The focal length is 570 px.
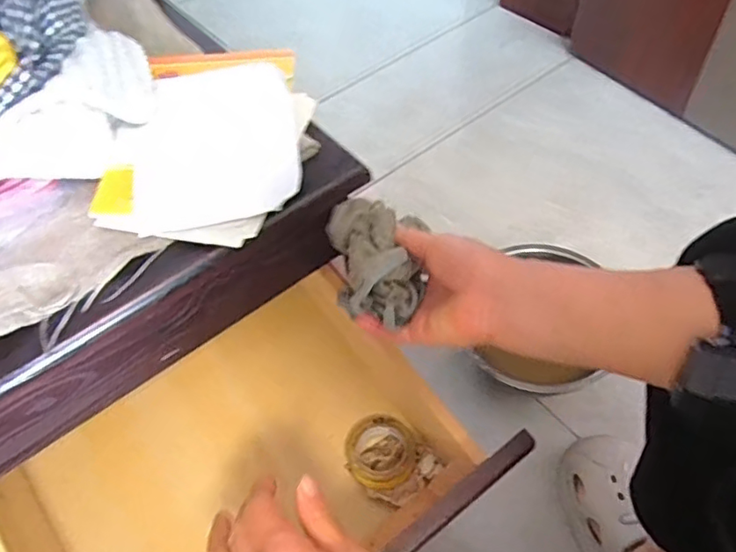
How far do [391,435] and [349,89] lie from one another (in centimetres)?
71.8

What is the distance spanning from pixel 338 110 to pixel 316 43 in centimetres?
43.4

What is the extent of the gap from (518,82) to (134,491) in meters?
0.897

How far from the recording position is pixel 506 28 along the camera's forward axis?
1.106 metres

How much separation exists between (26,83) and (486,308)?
308 mm

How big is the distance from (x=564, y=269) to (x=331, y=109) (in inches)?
29.28

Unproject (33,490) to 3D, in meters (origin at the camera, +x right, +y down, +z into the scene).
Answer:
(-0.279, 0.180, 0.480)

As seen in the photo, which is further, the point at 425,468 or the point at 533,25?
the point at 533,25

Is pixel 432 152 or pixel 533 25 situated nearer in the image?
pixel 432 152

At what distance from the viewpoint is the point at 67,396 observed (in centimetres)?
37.2

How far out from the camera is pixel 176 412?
530 millimetres

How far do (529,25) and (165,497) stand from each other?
101.2 centimetres

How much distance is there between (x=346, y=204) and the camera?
16.72 inches

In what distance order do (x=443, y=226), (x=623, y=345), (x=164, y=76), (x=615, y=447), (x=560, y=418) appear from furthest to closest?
(x=443, y=226), (x=560, y=418), (x=615, y=447), (x=164, y=76), (x=623, y=345)

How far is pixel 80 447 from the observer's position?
501 mm

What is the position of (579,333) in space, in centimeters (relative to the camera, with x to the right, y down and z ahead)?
(11.9, 3.2, 31.8)

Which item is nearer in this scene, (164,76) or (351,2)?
(164,76)

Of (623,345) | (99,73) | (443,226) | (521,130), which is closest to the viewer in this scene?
(623,345)

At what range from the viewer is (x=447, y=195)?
925mm

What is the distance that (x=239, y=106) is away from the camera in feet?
1.384

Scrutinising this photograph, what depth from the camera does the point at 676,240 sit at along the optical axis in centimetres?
83.7

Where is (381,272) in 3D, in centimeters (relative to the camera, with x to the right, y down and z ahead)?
(0.9, -0.2, 38.8)

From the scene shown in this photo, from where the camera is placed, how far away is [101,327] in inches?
13.44
